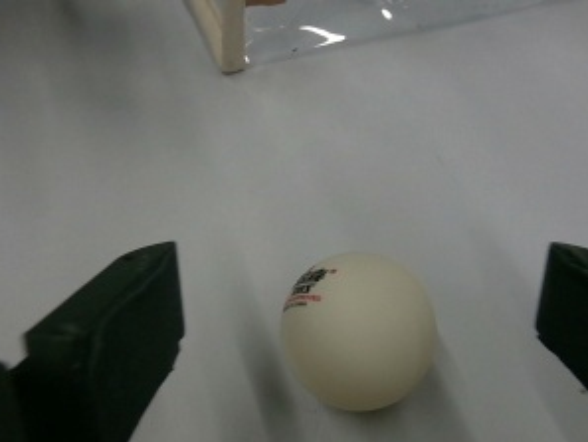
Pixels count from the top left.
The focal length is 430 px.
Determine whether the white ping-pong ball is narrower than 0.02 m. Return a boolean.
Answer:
False
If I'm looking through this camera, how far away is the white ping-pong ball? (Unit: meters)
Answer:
0.095 m
